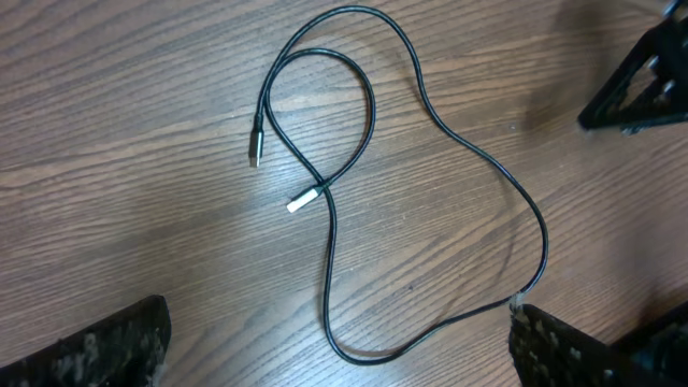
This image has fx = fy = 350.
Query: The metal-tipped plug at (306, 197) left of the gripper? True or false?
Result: True
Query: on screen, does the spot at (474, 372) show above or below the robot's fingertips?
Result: Below
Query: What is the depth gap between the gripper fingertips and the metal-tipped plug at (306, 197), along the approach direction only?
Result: 7.7in
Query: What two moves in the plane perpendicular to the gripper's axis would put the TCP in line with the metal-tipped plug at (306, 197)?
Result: 1.3in to the left, then 2.4in down
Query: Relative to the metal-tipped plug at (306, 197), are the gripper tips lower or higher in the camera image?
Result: Lower
